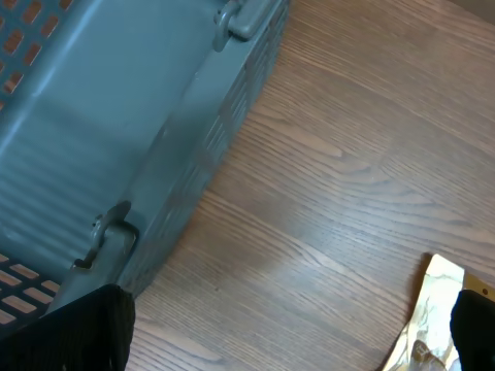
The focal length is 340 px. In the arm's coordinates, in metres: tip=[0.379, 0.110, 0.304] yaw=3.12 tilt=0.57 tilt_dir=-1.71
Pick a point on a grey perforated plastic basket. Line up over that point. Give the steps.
Grey perforated plastic basket: pixel (110, 86)
Going straight down, the gripper lands at: (268, 242)
Offset right in the picture ≈ -0.191 m
Offset up in the picture ≈ 0.183 m
Picture right, in the arm's axes = (cos(yaw), sin(yaw)) = (cos(3.12), sin(3.12)) = (-1.000, 0.022)
Picture up, in the arm's axes = (-sin(yaw), cos(yaw)) = (-0.022, -1.000)
Move = offset right × picture right + offset up × picture up = -0.191 × (-1.000, 0.022) + 0.183 × (-0.022, -1.000) = (0.187, -0.187) m
Goal = tip + move = (0.379, 0.110) + (0.187, -0.187) = (0.566, -0.077) m
Distance to move = √(0.187² + (-0.187)²) = 0.264 m
Lined up before moving (within 0.02 m)? 0.264 ≥ 0.02, so no
